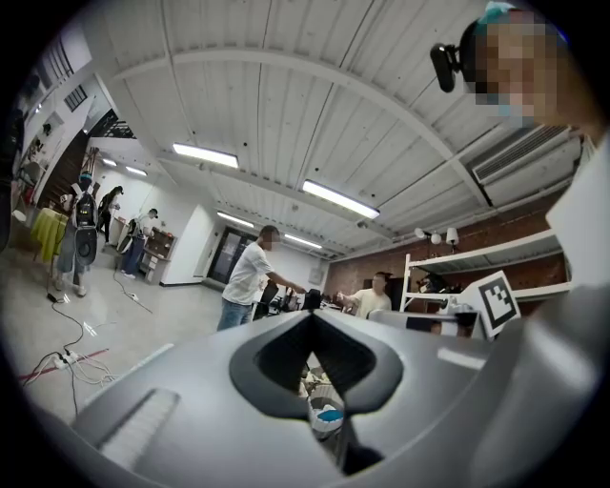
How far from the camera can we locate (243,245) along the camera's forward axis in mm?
5281

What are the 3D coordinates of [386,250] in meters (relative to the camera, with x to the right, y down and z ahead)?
(1.978, 0.158, 3.368)

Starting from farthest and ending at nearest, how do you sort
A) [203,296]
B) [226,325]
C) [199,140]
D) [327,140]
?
[203,296], [199,140], [327,140], [226,325]

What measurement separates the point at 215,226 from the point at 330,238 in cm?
423.1

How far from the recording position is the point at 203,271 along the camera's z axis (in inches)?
184.30

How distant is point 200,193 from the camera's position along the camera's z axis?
11.119 feet

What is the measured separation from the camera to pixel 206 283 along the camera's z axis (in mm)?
4727

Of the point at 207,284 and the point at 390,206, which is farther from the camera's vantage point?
the point at 207,284

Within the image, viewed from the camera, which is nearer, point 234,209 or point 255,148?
point 255,148

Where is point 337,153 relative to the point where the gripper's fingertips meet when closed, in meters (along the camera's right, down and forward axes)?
(0.380, -1.243, 1.578)

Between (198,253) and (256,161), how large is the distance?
377.3cm

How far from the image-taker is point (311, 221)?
3860 millimetres

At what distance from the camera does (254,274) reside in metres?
1.400

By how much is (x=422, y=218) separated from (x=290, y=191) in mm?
2614

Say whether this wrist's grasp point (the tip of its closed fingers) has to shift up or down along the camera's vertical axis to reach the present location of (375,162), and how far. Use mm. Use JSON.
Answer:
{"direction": "up", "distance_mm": 1121}

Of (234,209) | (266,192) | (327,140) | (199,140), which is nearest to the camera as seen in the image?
(327,140)

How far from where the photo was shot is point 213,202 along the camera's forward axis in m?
4.119

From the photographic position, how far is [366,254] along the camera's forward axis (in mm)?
4115

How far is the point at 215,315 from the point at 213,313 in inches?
5.60

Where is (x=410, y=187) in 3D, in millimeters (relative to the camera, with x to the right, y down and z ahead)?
(1444, -806, 1704)

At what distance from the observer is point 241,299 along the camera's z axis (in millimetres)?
1306

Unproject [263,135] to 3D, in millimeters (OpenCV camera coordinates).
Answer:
(-616, -1489, 1647)

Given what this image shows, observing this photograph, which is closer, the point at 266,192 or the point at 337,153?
the point at 337,153

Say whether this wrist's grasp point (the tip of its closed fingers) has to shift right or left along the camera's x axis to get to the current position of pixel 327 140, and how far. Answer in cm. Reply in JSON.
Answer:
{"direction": "right", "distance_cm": 22.7}

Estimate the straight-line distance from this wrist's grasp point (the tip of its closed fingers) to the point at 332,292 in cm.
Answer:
539.4

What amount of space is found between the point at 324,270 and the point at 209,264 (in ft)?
14.711

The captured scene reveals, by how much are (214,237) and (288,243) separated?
9.547 ft
